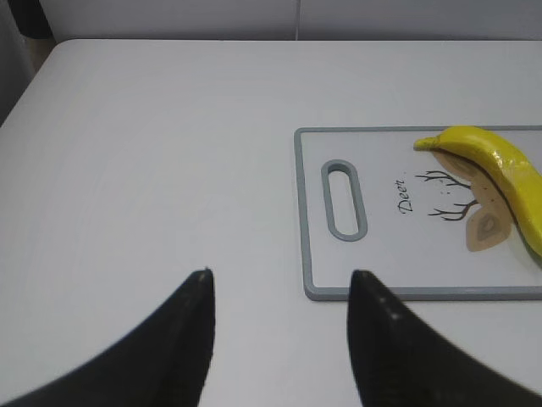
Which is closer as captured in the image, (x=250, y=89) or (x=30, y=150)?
(x=30, y=150)

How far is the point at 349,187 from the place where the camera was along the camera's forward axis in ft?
1.503

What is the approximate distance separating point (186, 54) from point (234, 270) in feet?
1.298

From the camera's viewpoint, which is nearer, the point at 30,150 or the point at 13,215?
the point at 13,215

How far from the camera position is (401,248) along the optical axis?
403mm

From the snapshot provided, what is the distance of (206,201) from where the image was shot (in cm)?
45.1

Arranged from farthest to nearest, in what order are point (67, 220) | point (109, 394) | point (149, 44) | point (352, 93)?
point (149, 44) > point (352, 93) > point (67, 220) > point (109, 394)

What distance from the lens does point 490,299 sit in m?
0.371

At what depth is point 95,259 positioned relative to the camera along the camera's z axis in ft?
1.326

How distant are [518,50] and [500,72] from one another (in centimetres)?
7.3

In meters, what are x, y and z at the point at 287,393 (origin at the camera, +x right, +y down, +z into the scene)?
(0.012, 0.156, 0.322)

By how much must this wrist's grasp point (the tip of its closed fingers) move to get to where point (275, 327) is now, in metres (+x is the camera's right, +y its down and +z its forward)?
(0.000, 0.084, 0.236)

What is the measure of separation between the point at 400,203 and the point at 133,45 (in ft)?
1.612

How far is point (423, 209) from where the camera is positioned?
433 millimetres

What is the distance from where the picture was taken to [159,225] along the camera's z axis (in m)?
0.430

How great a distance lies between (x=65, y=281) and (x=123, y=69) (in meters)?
0.355

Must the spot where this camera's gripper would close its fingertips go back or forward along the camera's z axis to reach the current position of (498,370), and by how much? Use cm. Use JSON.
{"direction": "back", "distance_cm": 4.8}

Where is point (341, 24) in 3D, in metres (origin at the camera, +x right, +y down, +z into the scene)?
(0.108, -0.261, 0.656)

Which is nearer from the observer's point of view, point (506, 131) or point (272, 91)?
point (506, 131)

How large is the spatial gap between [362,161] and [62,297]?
337mm

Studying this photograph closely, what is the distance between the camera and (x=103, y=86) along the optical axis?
1.956ft

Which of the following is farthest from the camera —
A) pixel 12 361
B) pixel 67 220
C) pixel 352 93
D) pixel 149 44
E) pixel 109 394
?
pixel 149 44

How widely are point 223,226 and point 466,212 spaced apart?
0.816 ft

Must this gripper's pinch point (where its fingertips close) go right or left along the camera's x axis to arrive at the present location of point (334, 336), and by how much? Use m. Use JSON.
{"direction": "right", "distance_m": 0.050}

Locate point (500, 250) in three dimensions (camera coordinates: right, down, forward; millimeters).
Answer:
(216, 57, 399)

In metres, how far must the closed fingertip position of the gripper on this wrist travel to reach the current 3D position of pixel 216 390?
0.242

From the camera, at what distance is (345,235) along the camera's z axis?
1.354 ft
